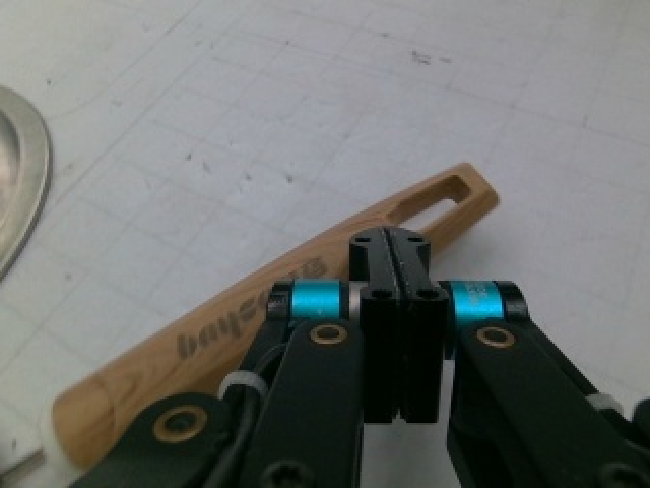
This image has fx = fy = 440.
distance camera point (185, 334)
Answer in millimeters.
93 millimetres
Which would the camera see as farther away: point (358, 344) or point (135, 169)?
point (135, 169)
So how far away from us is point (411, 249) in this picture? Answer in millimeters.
90 millimetres
